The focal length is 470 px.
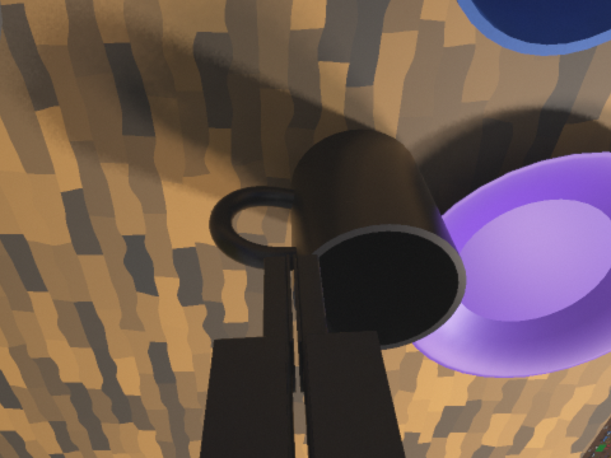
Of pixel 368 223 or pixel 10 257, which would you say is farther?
pixel 10 257

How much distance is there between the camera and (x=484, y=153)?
0.789 feet

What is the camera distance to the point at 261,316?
0.996 feet

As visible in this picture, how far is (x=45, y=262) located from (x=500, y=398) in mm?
333

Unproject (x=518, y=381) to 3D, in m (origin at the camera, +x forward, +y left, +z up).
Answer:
(0.353, -0.156, -0.112)

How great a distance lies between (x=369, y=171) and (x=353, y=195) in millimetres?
19

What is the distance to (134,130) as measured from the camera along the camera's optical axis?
226 millimetres

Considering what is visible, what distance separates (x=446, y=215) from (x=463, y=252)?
46 millimetres

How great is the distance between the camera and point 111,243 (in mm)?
265

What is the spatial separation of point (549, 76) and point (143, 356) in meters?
0.292

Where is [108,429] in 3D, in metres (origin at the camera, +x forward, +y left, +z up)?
(0.373, 0.156, -0.160)

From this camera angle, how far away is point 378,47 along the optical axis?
0.208 metres

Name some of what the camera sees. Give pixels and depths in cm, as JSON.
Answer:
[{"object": "plate", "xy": [567, 262], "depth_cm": 28.0}, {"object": "mug", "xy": [363, 267], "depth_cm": 24.5}]

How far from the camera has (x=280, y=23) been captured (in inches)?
7.89

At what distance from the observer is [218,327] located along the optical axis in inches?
12.15

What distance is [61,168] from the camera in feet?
0.776
